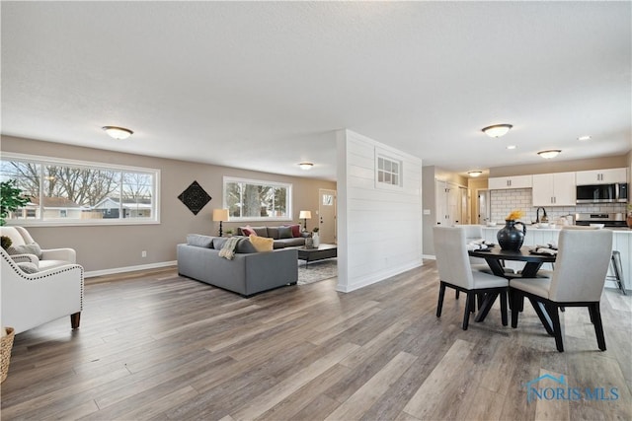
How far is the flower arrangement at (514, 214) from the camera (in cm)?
315.4
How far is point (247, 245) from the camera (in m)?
4.24
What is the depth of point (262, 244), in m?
4.40
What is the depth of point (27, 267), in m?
2.56
